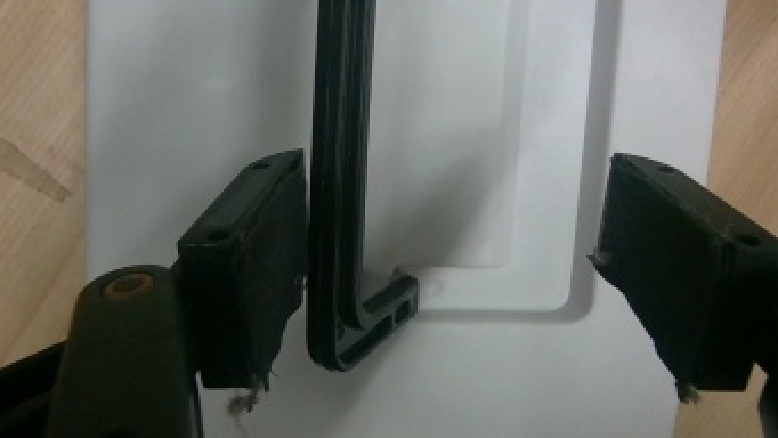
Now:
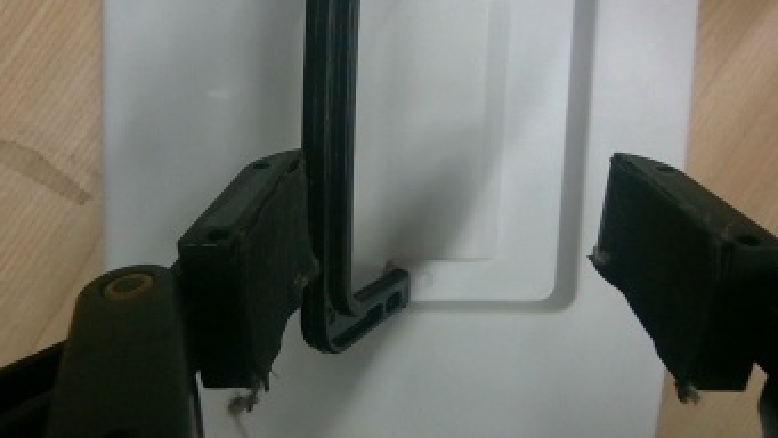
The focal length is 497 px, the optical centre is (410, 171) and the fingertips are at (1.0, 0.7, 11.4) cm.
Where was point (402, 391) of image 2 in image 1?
[408, 404]
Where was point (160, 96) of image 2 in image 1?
[151, 86]
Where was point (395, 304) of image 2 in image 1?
[404, 314]
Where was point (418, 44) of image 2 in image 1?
[432, 36]
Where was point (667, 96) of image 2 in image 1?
[691, 98]
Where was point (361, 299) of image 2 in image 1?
[370, 310]
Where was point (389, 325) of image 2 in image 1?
[397, 336]
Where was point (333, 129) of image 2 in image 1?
[346, 124]
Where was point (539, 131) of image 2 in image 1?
[557, 132]
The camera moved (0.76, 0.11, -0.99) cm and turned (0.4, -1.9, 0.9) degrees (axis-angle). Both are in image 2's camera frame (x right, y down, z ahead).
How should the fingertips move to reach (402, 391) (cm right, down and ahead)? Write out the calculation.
Same point in image 1: (408, 404)
Lens distortion: small
Corrected for the turn = (408, 404) rotated by (-0.4, 1.9, -0.9) degrees = (428, 408)
Shift in x = 428 - 402 = 26 px
Pixels from centre = 428 - 410 = 18 px
Depth = (focal length * move right - pixels from centre * move ahead) / shift = (497 * 0.76 - 18 * (-0.99)) / 26 = (377.72 - (-17.82)) / 26 = 395.54 / 26 = 15.2 cm
Right of the camera = (x - centre x) * depth / focal length = (402 - 410) * 15.2 / 497 = -0.2 cm
Down from the camera = (y - centre y) * depth / focal length = (391 - 171) * 15.2 / 497 = 6.7 cm
Offset = (right, down, depth) - fingertips = (-0.2, 6.7, 15.2) - (1.0, 0.7, 11.4) = (-1.2, 6.0, 3.8) cm
Between the fingers? no
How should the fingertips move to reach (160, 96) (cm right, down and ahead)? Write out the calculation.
Same point in image 1: (151, 86)
Lens distortion: small, but the parallax is too slight for a reliable depth
Depth by eye ≈ 14.8 cm
Right of the camera = (x - centre x) * depth / focal length = (160 - 410) * 14.8 / 497 = -7.4 cm
Down from the camera = (y - centre y) * depth / focal length = (96 - 171) * 14.8 / 497 = -2.2 cm
Offset = (right, down, depth) - fingertips = (-7.4, -2.2, 14.8) - (1.0, 0.7, 11.4) = (-8.4, -2.9, 3.4) cm
Between the fingers? no
